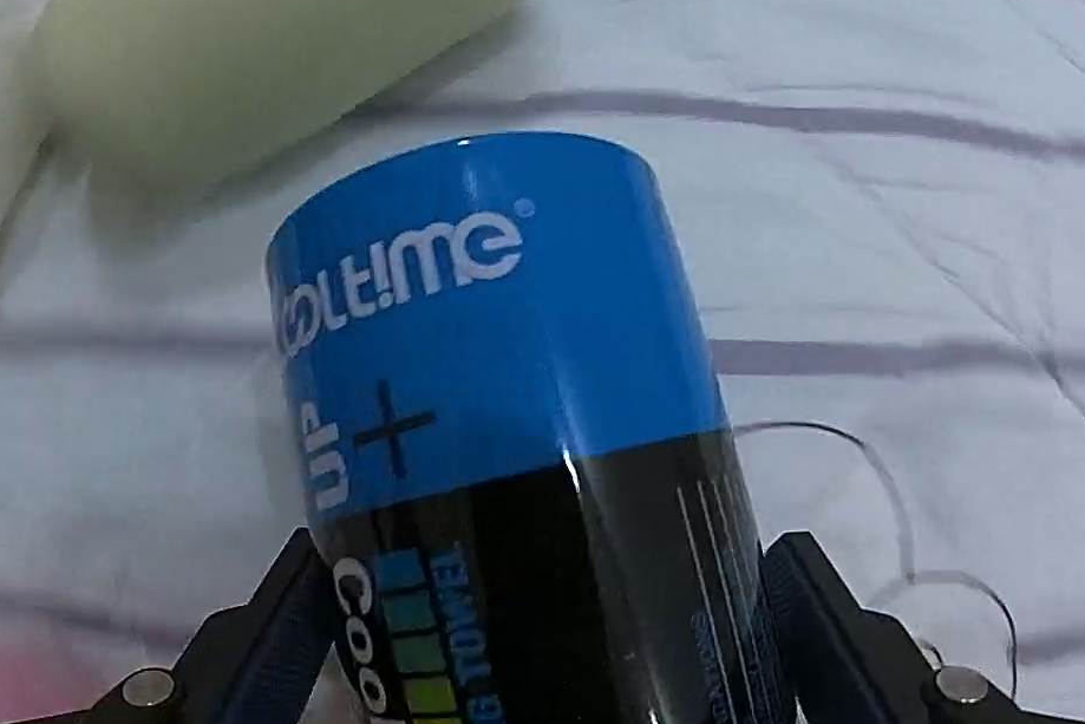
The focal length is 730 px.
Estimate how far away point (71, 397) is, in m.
0.15
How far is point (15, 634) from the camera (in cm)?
13.7
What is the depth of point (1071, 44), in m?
0.17
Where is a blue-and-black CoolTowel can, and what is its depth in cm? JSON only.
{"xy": [527, 499], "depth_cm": 8.1}
